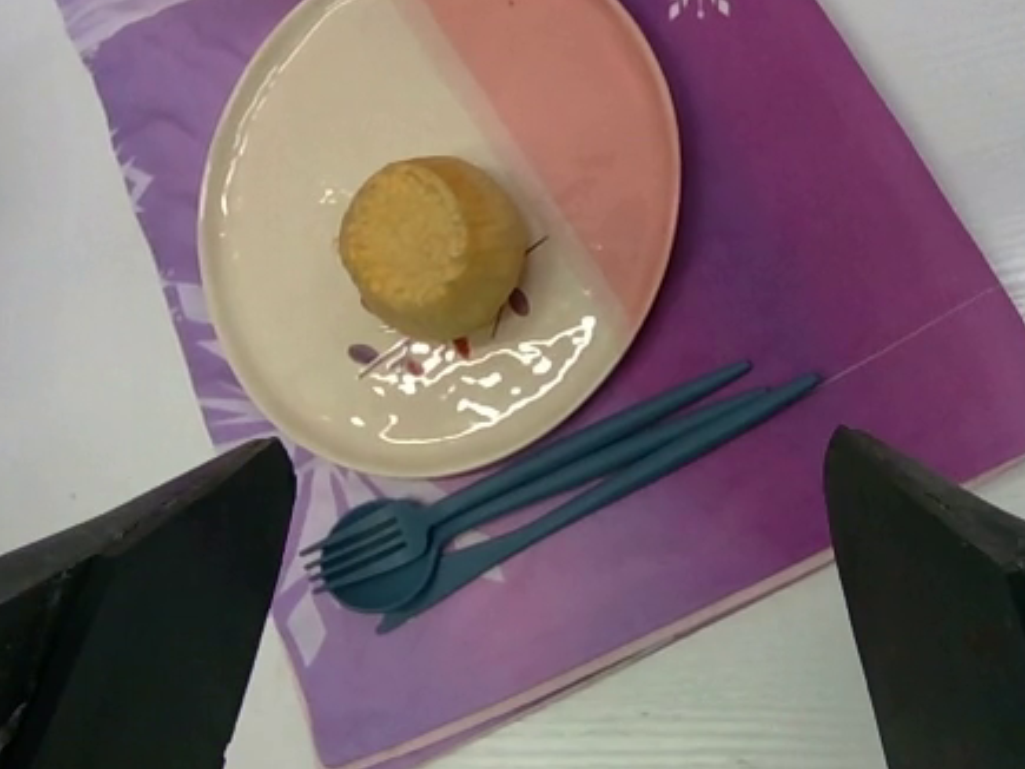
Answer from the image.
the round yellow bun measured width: 6.4 cm
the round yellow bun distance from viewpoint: 30.9 cm
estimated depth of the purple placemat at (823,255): 29.9 cm
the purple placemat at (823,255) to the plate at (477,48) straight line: 15.5 cm
